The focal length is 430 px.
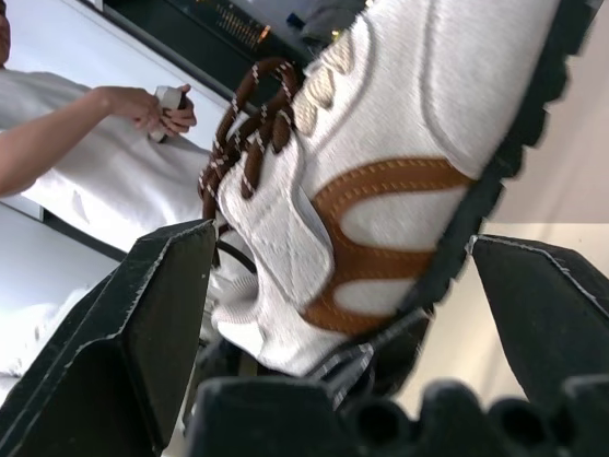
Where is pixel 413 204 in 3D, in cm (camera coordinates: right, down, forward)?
(2.8, -0.6, 10.8)

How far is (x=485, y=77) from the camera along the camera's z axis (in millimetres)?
96

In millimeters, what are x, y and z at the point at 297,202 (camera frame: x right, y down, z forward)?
(-2, -6, 109)

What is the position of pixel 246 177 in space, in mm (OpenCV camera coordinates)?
(-15, -14, 115)

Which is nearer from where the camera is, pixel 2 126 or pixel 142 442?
pixel 142 442

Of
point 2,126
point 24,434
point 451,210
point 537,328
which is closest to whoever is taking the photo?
point 24,434

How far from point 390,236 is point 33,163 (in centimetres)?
94.0

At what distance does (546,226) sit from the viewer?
31.7 centimetres

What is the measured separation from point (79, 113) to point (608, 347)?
0.979 metres

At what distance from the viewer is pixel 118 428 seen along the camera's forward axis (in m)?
0.063

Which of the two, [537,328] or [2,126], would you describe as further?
[2,126]

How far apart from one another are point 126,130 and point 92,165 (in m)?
0.104

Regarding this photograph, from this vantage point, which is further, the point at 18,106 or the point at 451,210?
the point at 18,106

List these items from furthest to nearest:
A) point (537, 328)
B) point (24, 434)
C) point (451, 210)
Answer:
point (451, 210) > point (537, 328) > point (24, 434)

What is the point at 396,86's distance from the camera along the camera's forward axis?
0.100m

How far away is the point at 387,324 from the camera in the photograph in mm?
119

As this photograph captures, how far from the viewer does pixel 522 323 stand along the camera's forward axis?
8.4 centimetres

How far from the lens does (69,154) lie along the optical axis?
91.2 centimetres

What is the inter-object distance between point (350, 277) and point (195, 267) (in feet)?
0.138

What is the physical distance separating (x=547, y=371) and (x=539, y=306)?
0.037ft

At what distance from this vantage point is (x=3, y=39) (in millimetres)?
951

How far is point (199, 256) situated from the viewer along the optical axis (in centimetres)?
9.2

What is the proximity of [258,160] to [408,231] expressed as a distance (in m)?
0.043
